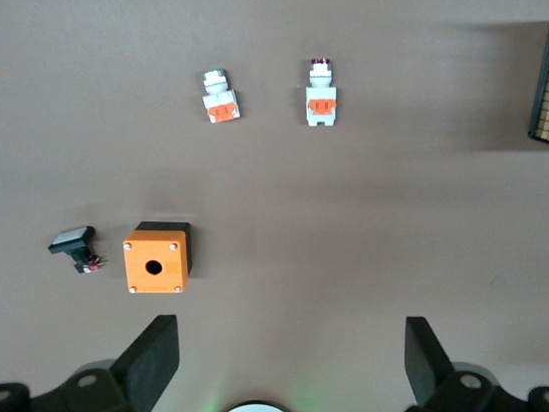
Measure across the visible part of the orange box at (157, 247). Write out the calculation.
Actual size ≈ 9.6 cm
Opposite edges: (157, 222), (157, 292)
Size in the image = 292 - 222 = 70 px
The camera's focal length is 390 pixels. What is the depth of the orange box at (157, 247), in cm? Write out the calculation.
Distance from the camera = focal length * actual size / size in the image = 390 * 9.6 / 70 = 53.5 cm
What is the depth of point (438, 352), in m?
0.12
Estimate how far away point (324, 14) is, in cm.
48.3
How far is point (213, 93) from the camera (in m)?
0.48
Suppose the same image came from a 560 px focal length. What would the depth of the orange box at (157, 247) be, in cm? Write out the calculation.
Distance from the camera = focal length * actual size / size in the image = 560 * 9.6 / 70 = 76.8 cm
